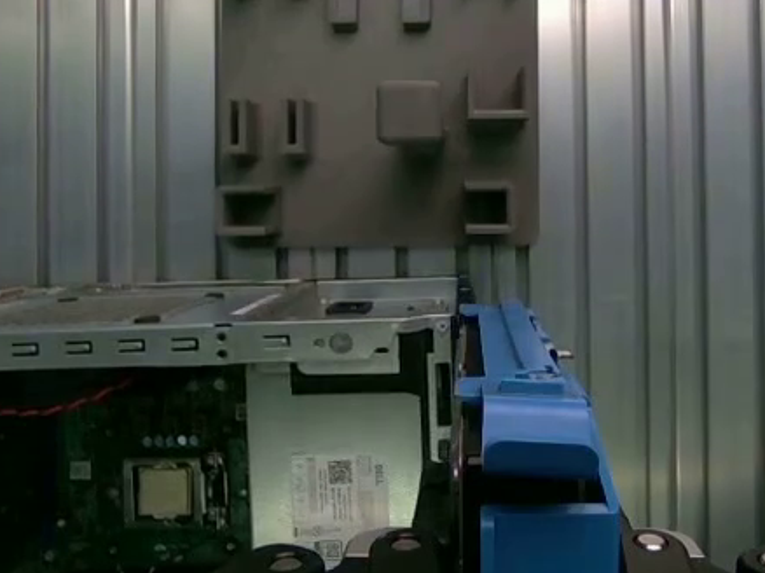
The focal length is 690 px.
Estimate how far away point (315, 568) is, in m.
0.100
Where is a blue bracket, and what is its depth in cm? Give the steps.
Pixel: (549, 551)
Edges: (483, 464), (603, 451)
Size in pixels = √((603 − 483)² + (464 − 451)²) = 121 px
True size ≈ 1.9 cm
Depth = focal length × true size ÷ size in pixels = 690 × 1.9 ÷ 121 = 10.8 cm
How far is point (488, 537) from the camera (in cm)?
10.5
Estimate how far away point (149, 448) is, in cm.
43.3
